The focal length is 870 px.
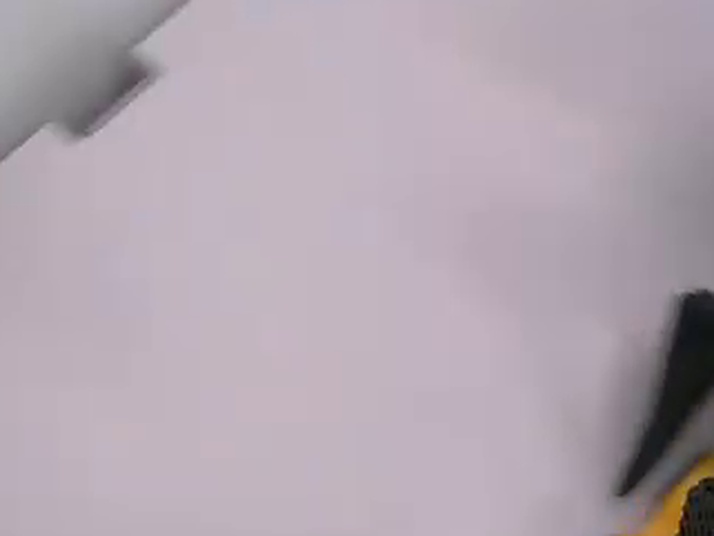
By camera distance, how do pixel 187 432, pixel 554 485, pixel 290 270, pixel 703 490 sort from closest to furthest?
pixel 703 490 → pixel 554 485 → pixel 187 432 → pixel 290 270

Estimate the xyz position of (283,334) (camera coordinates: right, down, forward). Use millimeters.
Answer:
(-34, 30, 400)

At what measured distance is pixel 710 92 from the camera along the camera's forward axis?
1.440 ft

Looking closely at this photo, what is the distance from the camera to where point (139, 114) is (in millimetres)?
481

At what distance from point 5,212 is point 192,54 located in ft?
0.46

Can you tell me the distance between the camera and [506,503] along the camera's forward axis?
13.89 inches

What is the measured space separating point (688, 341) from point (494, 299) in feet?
0.35

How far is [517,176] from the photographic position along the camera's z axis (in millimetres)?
428

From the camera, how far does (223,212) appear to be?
438mm

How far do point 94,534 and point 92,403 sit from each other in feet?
0.20

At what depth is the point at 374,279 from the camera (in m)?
0.41

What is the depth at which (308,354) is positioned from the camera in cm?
39.4

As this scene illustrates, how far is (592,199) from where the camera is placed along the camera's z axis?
1.370 feet

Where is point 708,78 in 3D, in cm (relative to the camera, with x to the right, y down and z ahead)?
(17.2, -9.4, 44.4)

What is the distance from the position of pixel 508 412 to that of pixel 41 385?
213mm

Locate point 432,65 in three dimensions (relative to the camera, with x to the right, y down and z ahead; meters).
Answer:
(0.040, -0.109, 0.470)

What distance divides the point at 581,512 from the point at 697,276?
117mm

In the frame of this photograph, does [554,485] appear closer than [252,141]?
Yes

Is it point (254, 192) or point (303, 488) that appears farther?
point (254, 192)

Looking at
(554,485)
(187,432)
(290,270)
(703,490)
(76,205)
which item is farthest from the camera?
(76,205)

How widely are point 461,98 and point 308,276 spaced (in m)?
0.13

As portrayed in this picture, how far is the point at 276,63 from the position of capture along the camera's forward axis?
19.13 inches

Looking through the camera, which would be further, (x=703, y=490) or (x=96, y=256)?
(x=96, y=256)
